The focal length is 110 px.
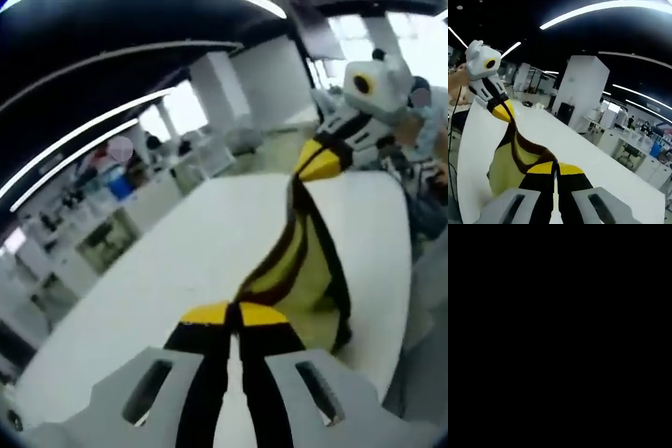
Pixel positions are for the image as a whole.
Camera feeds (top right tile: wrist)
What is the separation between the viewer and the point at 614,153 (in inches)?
91.75

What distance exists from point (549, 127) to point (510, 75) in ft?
20.691

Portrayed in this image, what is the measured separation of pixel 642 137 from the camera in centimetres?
174.6

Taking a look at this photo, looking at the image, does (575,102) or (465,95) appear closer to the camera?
(465,95)

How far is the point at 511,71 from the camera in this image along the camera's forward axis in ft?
19.742

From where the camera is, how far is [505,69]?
578.5 cm

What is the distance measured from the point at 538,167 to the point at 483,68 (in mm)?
213

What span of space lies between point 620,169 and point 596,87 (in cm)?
284.5

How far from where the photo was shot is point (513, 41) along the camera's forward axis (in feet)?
11.978

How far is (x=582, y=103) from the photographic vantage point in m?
3.049

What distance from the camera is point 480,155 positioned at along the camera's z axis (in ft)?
1.297

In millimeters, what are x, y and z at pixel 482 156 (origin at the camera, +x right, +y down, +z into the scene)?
(-393, 220, 400)

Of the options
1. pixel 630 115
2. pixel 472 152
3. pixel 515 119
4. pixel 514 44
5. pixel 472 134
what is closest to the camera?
pixel 472 152

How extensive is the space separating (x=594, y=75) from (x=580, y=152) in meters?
2.702

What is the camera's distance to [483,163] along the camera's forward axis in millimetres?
368

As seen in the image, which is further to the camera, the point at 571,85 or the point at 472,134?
the point at 571,85

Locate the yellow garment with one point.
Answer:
(510, 163)

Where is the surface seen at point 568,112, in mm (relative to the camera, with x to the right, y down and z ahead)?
(227, 6, 2920)
